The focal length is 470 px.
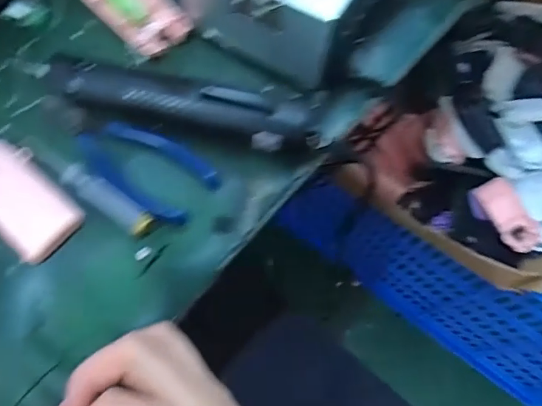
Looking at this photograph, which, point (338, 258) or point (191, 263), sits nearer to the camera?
point (191, 263)

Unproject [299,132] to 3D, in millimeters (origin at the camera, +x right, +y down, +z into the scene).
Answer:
(19, -49, 330)

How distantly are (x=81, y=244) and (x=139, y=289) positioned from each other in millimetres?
53

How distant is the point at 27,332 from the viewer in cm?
29.6

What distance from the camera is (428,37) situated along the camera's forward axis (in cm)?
40.7

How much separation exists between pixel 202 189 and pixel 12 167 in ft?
0.450

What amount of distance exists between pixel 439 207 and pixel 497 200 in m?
0.070

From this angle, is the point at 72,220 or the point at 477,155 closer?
the point at 72,220

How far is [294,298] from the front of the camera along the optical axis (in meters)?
1.045

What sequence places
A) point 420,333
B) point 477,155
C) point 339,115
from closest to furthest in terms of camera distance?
point 339,115 → point 477,155 → point 420,333

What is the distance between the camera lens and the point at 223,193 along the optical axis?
336mm

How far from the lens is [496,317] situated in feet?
2.604

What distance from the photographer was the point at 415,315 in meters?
0.997

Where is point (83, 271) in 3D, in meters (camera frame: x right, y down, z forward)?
(-0.127, 0.046, 0.309)

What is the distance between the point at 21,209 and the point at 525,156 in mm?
635

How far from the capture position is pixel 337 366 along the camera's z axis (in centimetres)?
43.2

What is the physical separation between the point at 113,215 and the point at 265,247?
2.316 ft

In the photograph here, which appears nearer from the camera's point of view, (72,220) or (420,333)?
(72,220)

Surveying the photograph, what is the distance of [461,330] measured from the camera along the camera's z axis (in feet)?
3.115

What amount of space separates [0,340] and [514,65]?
30.06 inches

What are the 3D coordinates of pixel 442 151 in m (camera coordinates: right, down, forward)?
(0.226, -0.070, 0.652)

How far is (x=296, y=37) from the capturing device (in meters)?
0.323

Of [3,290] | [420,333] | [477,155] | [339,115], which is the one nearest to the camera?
[3,290]
